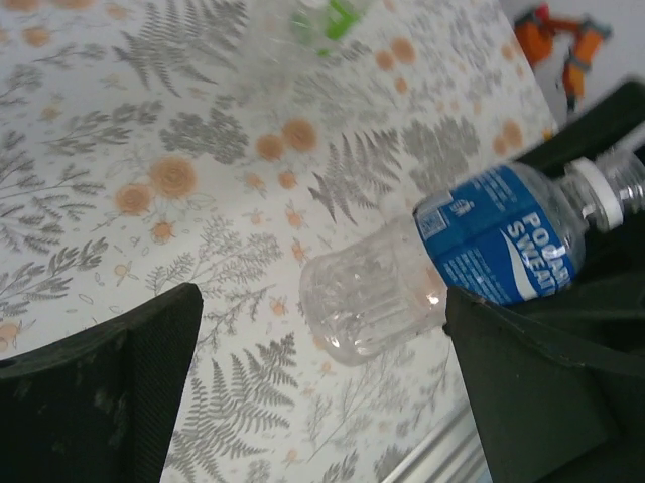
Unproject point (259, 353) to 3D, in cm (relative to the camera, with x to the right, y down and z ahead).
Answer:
(-5.7, 10.8, 38.2)

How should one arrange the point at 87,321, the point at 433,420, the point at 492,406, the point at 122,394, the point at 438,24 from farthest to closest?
the point at 438,24
the point at 433,420
the point at 87,321
the point at 492,406
the point at 122,394

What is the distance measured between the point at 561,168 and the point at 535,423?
0.153 metres

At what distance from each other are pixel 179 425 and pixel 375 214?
29.8 centimetres

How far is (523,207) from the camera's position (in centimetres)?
15.4

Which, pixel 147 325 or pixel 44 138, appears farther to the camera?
pixel 44 138

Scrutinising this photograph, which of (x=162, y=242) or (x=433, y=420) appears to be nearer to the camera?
(x=162, y=242)

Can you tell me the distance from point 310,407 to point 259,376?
0.064 metres

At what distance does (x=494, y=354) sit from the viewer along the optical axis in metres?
0.108

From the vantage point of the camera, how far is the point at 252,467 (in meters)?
0.363

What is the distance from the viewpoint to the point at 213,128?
39.8 cm

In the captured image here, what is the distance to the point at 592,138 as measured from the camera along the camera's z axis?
189 millimetres

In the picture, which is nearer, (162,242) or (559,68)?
(162,242)

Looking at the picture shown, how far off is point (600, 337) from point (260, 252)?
0.291 metres

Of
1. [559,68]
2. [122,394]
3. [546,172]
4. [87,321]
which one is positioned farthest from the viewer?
[559,68]

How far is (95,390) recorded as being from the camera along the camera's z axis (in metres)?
0.077

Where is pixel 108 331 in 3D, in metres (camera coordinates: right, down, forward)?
(-0.050, 0.021, 0.094)

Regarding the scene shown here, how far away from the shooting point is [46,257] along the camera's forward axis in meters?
0.319

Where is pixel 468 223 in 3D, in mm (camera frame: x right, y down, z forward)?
(62, -8, 164)

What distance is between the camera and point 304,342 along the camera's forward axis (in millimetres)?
405

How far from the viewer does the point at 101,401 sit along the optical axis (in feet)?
0.259

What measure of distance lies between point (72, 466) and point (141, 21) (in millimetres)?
425

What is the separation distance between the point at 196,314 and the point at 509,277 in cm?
12.3
